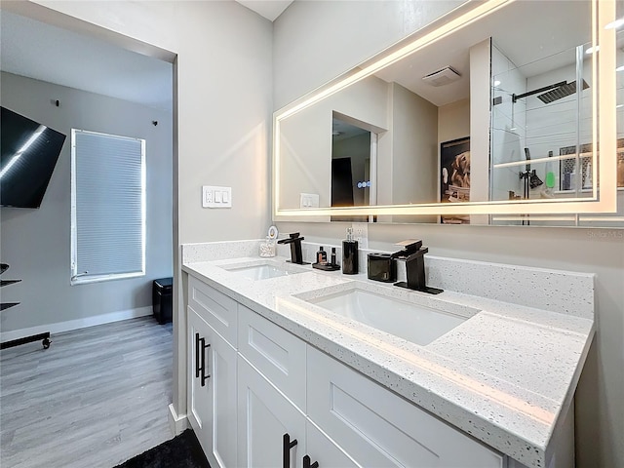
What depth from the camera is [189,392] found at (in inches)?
58.4

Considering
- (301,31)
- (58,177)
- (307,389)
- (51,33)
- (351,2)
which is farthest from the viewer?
(58,177)

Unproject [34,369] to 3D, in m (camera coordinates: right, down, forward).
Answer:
(-2.17, 1.05, 2.17)

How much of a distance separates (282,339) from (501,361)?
470mm

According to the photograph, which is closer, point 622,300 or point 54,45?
point 622,300

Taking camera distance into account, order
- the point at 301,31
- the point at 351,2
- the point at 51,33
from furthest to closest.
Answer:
the point at 51,33 > the point at 301,31 > the point at 351,2

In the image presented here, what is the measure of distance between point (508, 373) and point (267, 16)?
7.25 ft

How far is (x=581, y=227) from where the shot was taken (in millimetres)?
714

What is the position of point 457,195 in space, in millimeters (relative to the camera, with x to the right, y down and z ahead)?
(508, -134, 968)

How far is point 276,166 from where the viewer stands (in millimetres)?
1830

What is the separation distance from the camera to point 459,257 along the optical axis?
0.94 metres

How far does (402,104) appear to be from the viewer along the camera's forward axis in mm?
1148

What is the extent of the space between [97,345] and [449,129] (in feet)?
10.7

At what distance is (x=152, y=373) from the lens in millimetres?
2115

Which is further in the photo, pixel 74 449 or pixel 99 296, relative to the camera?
pixel 99 296

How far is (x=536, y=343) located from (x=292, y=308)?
544 mm

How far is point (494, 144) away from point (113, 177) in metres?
3.64

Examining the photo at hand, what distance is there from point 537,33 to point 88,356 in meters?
3.42

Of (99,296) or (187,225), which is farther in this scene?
(99,296)

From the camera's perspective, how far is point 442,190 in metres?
1.01

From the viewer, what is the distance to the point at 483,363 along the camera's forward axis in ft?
1.57

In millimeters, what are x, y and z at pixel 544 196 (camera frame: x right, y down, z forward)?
(656, -106, 784)

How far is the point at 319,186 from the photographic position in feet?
5.17
